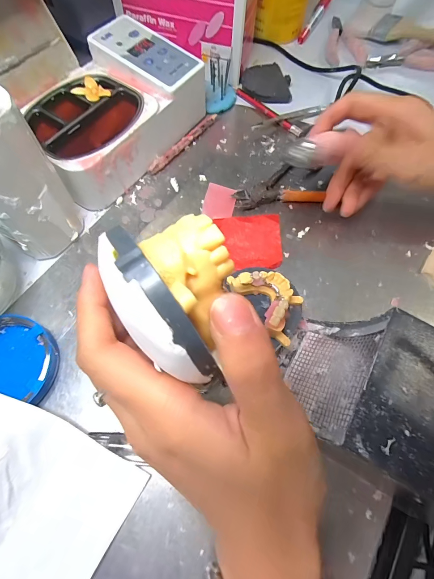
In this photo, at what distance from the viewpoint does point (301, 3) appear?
393 millimetres

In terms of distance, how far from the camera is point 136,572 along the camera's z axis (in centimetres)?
17.9

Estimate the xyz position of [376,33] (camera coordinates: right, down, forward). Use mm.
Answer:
(233, -373, 420)

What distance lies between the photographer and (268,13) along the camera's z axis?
1.269ft

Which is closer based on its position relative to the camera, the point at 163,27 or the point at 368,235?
the point at 368,235

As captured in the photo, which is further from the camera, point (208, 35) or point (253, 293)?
point (208, 35)

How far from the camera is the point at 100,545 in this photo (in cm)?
18.4

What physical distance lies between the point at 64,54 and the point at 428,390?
0.43 meters

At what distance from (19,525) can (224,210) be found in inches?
11.29

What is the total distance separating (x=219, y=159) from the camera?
1.057ft

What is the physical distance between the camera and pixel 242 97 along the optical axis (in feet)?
1.20

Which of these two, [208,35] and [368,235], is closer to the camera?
[368,235]

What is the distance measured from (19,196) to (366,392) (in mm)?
252

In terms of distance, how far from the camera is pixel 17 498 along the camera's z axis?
186 millimetres

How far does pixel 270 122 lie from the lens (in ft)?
1.11

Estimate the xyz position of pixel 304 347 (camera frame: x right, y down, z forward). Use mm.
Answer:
(70, 46, 231)

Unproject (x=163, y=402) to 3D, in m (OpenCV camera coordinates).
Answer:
(-0.020, 0.043, 0.109)

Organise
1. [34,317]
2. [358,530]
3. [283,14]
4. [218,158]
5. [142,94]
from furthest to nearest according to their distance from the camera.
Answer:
[283,14] → [218,158] → [142,94] → [34,317] → [358,530]

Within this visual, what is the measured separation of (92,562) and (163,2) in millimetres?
501

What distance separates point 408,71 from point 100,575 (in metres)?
0.63

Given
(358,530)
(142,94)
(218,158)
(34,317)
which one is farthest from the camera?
(218,158)

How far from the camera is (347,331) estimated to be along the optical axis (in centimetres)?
21.1

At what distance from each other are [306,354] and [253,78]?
1.153 ft
